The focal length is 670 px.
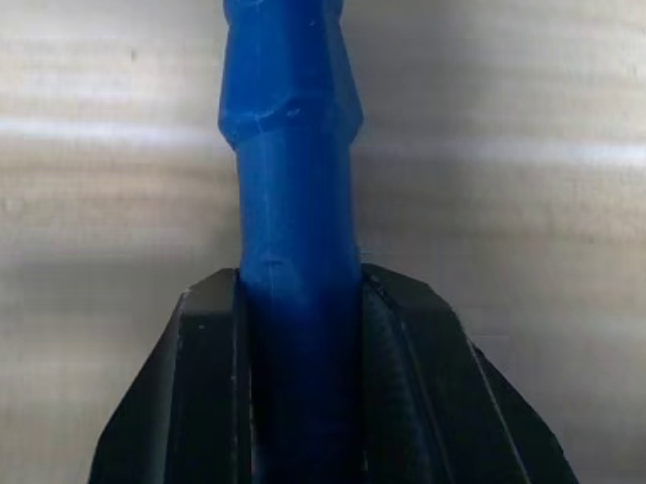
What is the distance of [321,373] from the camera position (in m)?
0.09

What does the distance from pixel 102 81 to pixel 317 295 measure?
0.06 m

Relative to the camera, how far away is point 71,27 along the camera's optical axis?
0.11m

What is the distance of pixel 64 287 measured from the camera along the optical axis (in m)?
0.10

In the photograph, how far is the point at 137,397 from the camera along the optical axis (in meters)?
0.07

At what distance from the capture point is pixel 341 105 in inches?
3.74

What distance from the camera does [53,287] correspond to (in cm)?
10.4

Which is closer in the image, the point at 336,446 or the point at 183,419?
the point at 183,419

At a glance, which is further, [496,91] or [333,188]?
[496,91]

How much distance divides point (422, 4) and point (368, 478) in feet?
0.28

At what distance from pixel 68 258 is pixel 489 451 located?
7.2 centimetres

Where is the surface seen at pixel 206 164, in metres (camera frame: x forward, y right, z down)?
(0.112, -0.020, -0.013)

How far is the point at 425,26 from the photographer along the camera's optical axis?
5.00 inches

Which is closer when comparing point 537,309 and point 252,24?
point 252,24

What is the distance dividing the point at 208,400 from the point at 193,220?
4.9 centimetres

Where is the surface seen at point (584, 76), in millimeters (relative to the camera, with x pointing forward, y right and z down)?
(130, 48, -31)

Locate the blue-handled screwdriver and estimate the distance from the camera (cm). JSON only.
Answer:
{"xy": [294, 245], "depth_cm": 8.9}

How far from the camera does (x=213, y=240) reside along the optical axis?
0.11 metres
